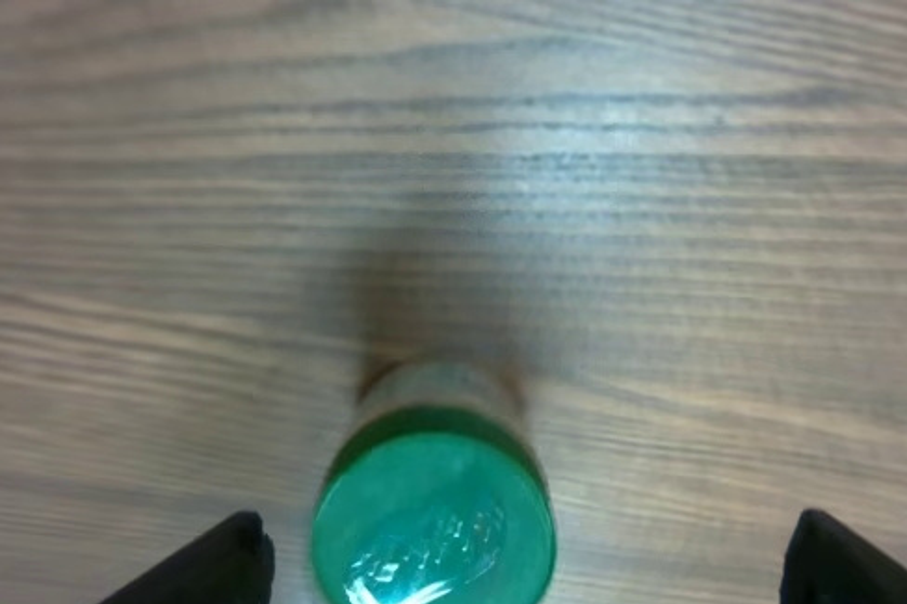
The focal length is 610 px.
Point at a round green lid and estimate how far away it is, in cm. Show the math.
Location: (435, 539)
Opposite edges: (313, 536), (554, 536)
Size in pixels = 554 − 313 = 241 px
True size ≈ 6.3 cm
Distance = focal length × true size ÷ size in pixels = 610 × 6.3 ÷ 241 = 15.9 cm
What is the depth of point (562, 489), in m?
0.247
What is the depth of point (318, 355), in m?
0.231
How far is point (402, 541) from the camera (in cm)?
15.7
